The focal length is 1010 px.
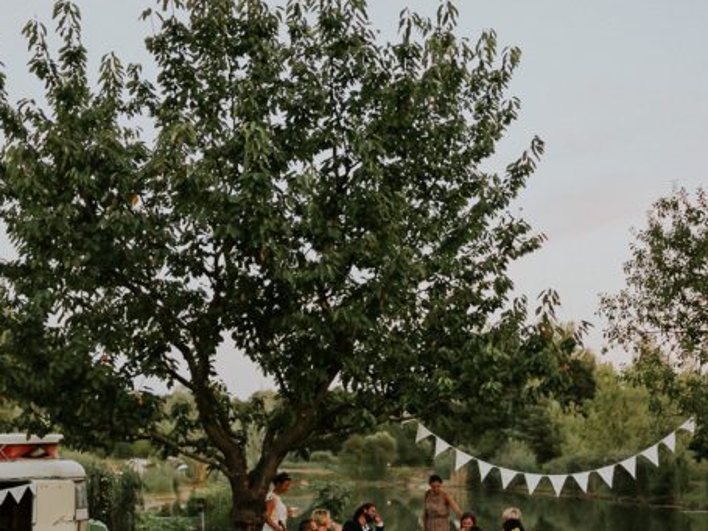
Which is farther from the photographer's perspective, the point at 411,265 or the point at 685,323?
the point at 685,323

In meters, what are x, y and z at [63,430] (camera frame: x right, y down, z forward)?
(-3.53, 2.00, 12.36)

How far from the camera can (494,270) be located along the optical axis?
13.6m

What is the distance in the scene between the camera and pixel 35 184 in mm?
11211

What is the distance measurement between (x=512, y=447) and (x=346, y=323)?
42.4 metres

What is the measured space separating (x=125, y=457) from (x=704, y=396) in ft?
91.1

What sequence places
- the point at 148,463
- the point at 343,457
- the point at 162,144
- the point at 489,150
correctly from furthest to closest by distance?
the point at 343,457 > the point at 148,463 > the point at 489,150 > the point at 162,144

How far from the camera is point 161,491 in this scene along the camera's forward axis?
3036 cm

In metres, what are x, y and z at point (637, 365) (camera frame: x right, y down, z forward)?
(4.45, 1.56, 15.84)

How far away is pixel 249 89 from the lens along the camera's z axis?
1216 centimetres

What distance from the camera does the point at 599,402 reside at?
1967 inches

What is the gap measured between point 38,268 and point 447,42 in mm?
5716

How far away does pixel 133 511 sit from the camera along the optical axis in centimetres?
1799

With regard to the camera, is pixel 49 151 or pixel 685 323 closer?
pixel 49 151

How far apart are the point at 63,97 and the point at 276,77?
2.55 metres

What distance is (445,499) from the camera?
15181 mm

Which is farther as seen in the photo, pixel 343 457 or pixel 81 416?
pixel 343 457

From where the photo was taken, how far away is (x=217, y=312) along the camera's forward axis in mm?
12586

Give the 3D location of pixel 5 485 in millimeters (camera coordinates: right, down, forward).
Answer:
(-5013, 3155, 14658)

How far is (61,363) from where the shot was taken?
11.3 meters

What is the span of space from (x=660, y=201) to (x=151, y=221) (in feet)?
26.5

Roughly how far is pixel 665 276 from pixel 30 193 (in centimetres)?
934

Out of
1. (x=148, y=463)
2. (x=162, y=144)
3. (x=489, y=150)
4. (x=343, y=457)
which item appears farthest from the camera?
(x=343, y=457)
